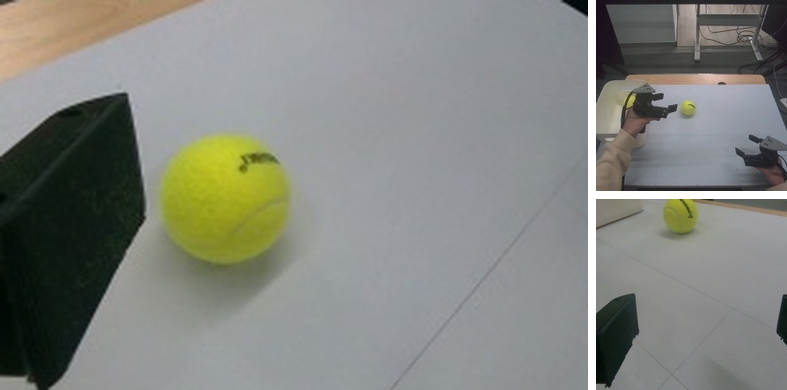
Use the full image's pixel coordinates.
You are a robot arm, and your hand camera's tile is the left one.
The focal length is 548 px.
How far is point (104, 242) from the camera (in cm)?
8.5
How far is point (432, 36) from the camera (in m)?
0.472
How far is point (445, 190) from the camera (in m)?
0.360
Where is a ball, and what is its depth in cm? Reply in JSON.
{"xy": [223, 199], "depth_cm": 25.2}
